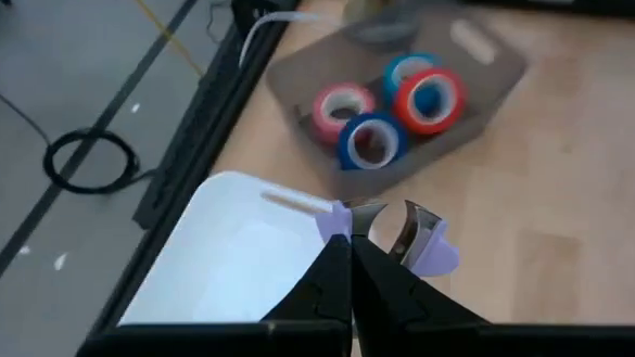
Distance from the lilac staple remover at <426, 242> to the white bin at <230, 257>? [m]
About 0.223 m.

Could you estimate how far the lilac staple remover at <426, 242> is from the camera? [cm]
The depth is 13.4 cm.

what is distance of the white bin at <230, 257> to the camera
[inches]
Depth: 12.5 in.

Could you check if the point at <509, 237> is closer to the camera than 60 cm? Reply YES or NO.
YES

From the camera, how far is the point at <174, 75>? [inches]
The depth is 65.2 in.

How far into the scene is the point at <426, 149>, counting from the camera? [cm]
Close to 30.2 cm.

